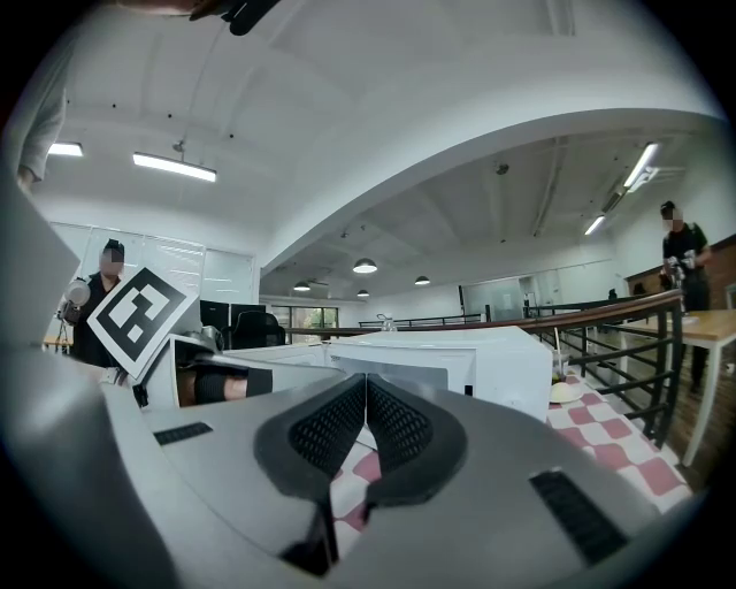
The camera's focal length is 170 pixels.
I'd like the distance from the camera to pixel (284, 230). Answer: I'd estimate 2.589 m.
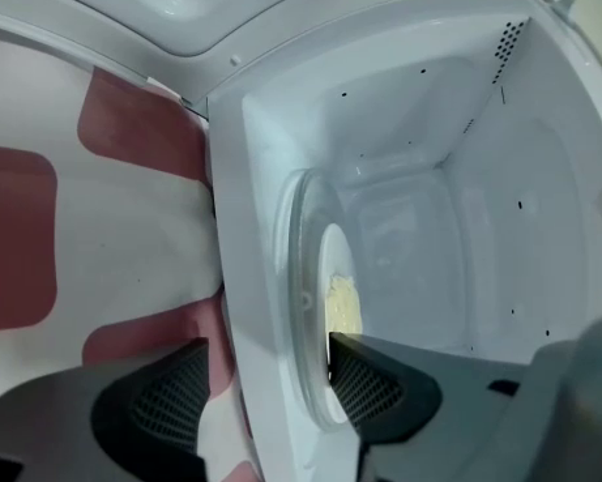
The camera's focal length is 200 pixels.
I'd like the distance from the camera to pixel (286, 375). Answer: I'd estimate 0.091 m.
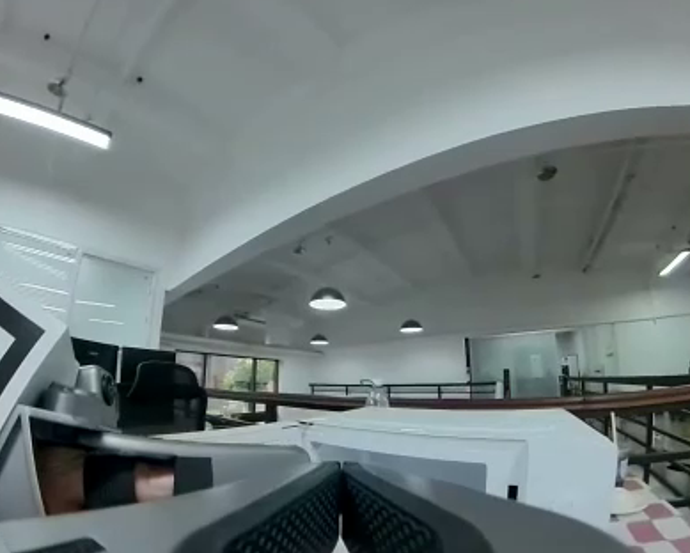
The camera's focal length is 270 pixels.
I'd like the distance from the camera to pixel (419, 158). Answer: I'd estimate 1.354 m.
